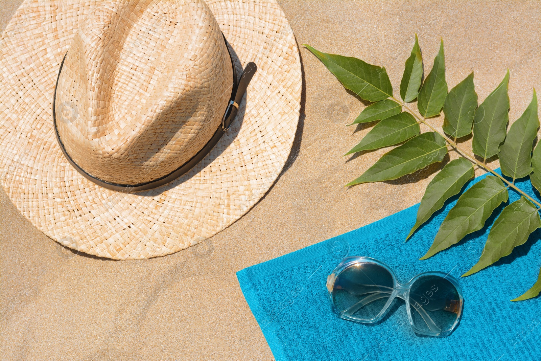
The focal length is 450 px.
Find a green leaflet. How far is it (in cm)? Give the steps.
Pixel: (406, 159)
Edges: (346, 185), (444, 140)
Size in pixels = sqrt((444 - 346)^2 + (185 - 140)^2) = 108 px
Real size: about 11.0 cm
Distance from the camera = focal length * real size / size in pixels = 450 * 11.0 / 108 = 45.8 cm
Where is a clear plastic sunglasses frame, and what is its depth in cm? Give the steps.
Pixel: (394, 294)
Edges: (327, 278), (461, 313)
Size in pixels = sqrt((461 - 327)^2 + (313 - 278)^2) = 138 px
Real size: about 14.6 cm
Distance from the camera = focal length * real size / size in pixels = 450 * 14.6 / 138 = 47.6 cm
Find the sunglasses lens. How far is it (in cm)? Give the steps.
Pixel: (362, 290)
Edges: (336, 307), (390, 273)
Size in pixels = sqrt((390 - 336)^2 + (307 - 273)^2) = 64 px
Real size: about 6.7 cm
Distance from the camera = focal length * real size / size in pixels = 450 * 6.7 / 64 = 47.1 cm
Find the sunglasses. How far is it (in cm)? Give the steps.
Pixel: (382, 288)
Edges: (327, 281), (461, 308)
Size in pixels = sqrt((461 - 327)^2 + (308 - 281)^2) = 137 px
Real size: about 14.4 cm
Distance from the camera = focal length * real size / size in pixels = 450 * 14.4 / 137 = 47.3 cm
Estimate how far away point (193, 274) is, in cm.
50.1
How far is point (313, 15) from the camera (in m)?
0.516
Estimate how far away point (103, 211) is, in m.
0.439
